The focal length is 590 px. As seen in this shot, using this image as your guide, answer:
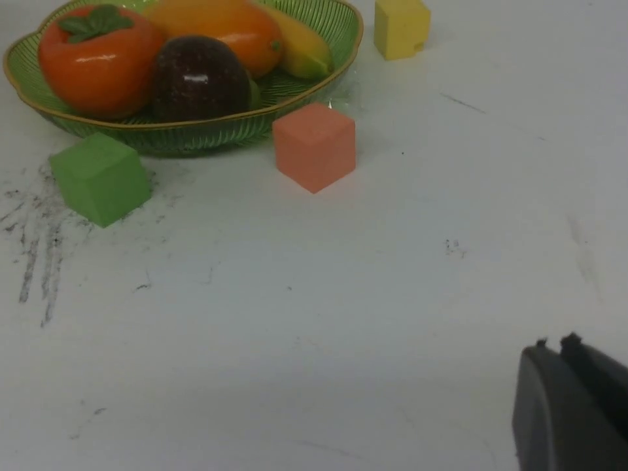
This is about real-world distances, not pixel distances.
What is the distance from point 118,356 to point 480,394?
0.526 feet

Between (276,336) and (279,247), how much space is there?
6.1 cm

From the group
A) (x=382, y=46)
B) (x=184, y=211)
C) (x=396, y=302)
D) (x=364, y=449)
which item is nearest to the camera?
(x=364, y=449)

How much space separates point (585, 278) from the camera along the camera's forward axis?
29.2 centimetres

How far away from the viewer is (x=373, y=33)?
515mm

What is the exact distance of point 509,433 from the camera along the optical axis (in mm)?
232

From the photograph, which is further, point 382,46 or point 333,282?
point 382,46

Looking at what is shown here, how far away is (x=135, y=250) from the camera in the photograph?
0.324m

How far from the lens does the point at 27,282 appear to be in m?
0.309

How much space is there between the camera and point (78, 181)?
32.1 cm

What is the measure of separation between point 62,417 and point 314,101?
23.8 centimetres

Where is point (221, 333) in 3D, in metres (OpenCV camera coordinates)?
(-0.043, 0.046, 0.278)

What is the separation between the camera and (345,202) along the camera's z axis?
13.60 inches

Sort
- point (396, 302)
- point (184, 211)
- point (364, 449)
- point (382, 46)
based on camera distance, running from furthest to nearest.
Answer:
point (382, 46)
point (184, 211)
point (396, 302)
point (364, 449)

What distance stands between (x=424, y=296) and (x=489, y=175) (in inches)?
4.27

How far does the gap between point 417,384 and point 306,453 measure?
0.182ft

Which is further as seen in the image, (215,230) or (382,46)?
(382,46)

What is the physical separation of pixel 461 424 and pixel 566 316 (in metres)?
0.080

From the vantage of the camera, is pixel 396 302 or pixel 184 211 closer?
pixel 396 302

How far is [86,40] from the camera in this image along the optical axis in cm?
38.9

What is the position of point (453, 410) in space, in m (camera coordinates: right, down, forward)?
(0.057, 0.072, 0.241)

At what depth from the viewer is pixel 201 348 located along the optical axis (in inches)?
10.69

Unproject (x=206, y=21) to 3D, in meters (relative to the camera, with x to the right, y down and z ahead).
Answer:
(-0.074, -0.147, 0.413)
